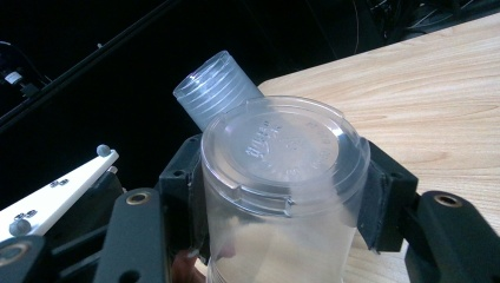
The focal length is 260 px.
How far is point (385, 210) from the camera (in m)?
0.074
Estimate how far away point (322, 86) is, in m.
0.477
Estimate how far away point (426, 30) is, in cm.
156.9
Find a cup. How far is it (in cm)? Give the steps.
Location: (285, 152)
Endpoints: (205, 189), (362, 189)
Size in the image = 362 - 205 = 157 px
Physical size ≈ 4.8 cm
Distance = focal length × physical size / size in the image = 260 × 4.8 / 157 = 7.9 cm
